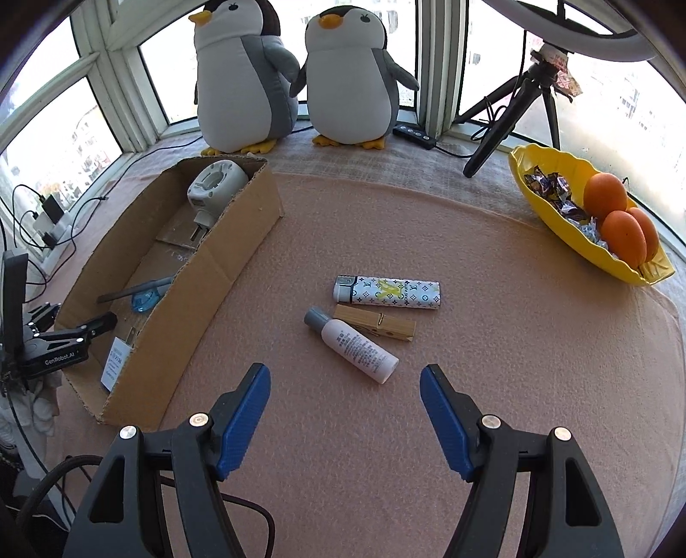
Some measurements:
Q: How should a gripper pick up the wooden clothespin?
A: Grip it gently across its narrow sides, taking care not to knock the things lying right beside it.
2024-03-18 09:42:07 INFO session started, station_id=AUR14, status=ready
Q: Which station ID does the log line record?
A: AUR14
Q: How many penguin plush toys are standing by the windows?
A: There are two penguin plush toys.
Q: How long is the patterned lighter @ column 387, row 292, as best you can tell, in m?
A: 0.08 m
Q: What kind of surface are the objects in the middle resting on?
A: A table covered with a pinkish-beige cloth
